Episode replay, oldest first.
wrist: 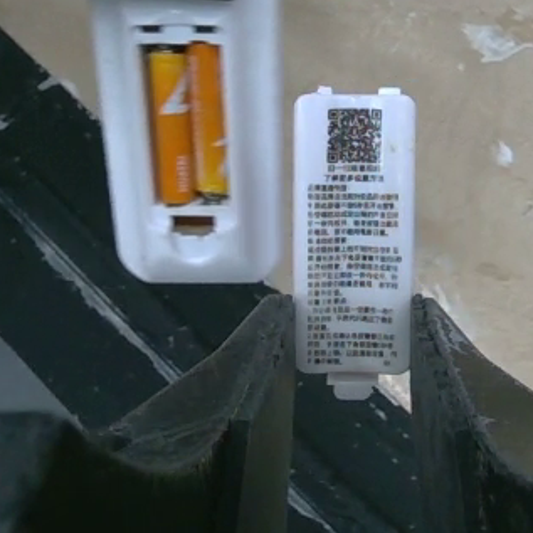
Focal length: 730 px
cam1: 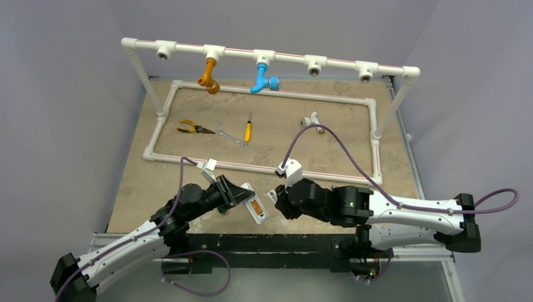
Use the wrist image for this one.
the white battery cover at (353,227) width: 23 millimeters
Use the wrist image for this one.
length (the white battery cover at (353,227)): 65 millimeters
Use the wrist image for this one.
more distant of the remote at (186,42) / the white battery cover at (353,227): the remote
